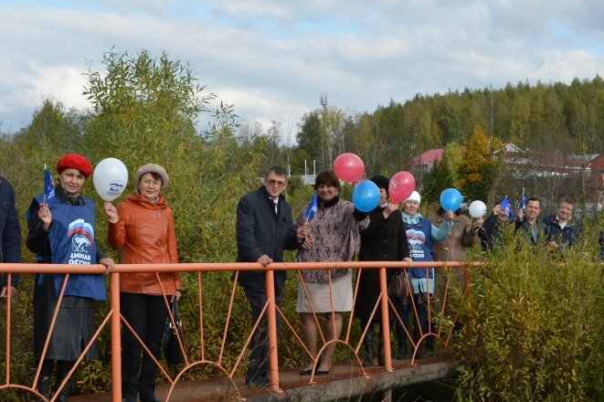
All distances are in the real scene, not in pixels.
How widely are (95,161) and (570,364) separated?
15.4ft

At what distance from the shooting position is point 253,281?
6.77 m

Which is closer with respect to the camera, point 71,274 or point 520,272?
point 71,274

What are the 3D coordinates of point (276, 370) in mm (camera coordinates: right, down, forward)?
(-184, 1212, 6487)

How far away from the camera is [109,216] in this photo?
18.8 feet

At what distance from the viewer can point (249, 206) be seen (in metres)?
6.74

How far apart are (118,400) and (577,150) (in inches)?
2591

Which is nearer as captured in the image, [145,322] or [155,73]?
[145,322]

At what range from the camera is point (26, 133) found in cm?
2072

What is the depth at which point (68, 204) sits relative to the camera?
556 cm

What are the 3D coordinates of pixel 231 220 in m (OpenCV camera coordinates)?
(-0.66, 0.18, 8.43)

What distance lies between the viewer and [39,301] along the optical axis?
544 cm

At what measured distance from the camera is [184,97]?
8.57 meters

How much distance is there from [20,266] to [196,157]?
3.95 meters

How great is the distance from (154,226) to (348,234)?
1.99 meters

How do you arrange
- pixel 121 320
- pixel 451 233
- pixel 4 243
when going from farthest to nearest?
pixel 451 233 → pixel 121 320 → pixel 4 243

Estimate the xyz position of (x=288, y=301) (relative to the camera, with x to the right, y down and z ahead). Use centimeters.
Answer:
(-14, 100, 908)

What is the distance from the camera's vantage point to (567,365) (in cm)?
785

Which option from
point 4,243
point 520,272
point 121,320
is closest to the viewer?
point 4,243

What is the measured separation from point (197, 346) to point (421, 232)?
2410 millimetres

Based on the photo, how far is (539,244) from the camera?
27.0 feet

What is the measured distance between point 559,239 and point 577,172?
4303cm

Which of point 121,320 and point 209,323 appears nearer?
point 121,320
